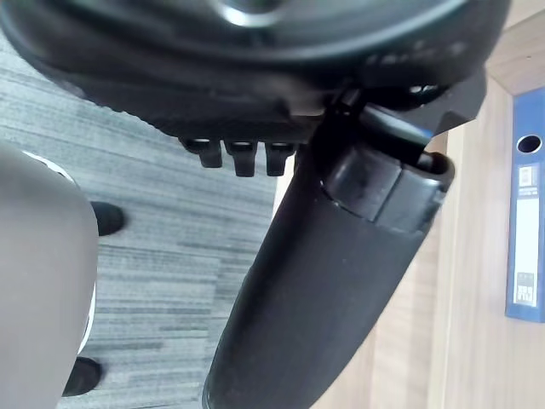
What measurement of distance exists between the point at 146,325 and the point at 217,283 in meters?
0.16

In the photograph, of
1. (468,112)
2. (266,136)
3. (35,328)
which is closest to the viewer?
(468,112)

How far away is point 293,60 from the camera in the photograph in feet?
0.13

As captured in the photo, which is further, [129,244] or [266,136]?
[129,244]

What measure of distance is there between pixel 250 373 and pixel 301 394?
0.01 metres

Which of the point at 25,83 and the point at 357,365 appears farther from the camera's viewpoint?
the point at 357,365

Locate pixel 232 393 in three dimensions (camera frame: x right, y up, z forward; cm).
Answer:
(-1.3, -4.8, 6.9)

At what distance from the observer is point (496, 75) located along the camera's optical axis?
320 millimetres

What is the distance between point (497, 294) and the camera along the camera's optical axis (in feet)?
1.01

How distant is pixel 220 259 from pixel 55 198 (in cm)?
47.0

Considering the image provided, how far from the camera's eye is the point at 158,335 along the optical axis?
545 mm

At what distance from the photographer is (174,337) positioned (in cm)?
55.8

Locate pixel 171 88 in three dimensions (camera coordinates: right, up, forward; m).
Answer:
(-0.020, 0.023, 0.046)

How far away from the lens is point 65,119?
482 millimetres

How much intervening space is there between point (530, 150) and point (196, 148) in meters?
0.43

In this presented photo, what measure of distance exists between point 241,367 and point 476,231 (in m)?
0.32

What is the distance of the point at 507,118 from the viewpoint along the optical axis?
32.7 cm

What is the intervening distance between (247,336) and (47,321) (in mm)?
147

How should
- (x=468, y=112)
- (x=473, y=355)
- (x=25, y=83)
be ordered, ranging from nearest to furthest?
1. (x=468, y=112)
2. (x=473, y=355)
3. (x=25, y=83)

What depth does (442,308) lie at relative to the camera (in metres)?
0.27

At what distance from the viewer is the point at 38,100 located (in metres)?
0.46

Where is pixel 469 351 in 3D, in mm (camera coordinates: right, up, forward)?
(202, -144, 273)
